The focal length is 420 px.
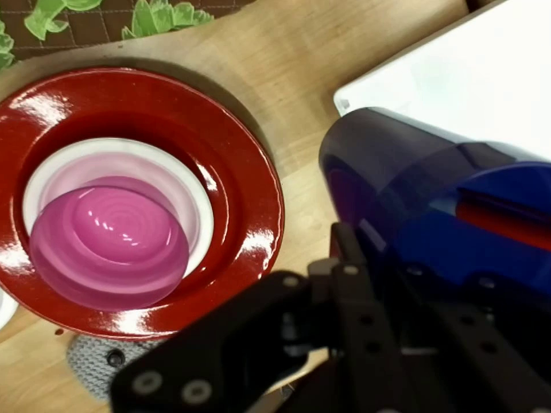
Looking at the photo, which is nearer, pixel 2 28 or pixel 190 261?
pixel 2 28

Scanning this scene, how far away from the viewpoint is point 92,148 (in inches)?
12.86

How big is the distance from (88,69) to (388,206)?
0.811ft

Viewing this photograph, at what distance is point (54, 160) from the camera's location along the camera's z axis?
32.9 centimetres

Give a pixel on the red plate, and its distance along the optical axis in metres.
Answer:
[248,189], 0.358 metres

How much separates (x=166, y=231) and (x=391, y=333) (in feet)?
1.02

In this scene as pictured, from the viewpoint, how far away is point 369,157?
189 millimetres

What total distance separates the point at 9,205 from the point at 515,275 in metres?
0.36

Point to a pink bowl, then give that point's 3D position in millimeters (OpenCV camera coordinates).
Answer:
[110, 229], at (-145, 20, 373)

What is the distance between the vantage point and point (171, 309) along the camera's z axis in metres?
0.40

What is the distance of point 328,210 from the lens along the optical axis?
398 millimetres

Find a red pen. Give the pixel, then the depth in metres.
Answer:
(527, 229), 0.168 metres

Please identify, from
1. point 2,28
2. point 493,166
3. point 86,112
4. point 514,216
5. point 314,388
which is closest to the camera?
point 314,388

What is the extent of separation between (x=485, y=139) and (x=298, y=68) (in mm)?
182

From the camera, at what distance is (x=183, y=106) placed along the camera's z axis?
0.32 m

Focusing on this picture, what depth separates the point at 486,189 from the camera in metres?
0.18

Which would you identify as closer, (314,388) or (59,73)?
(314,388)

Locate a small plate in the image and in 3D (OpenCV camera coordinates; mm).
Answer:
(205, 218), at (-60, 10, 364)

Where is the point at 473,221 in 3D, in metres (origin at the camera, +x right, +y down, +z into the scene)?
(0.087, 0.007, 0.182)

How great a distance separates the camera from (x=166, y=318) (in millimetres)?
405

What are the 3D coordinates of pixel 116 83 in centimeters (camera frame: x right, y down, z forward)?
(-11.5, -8.9, 30.6)
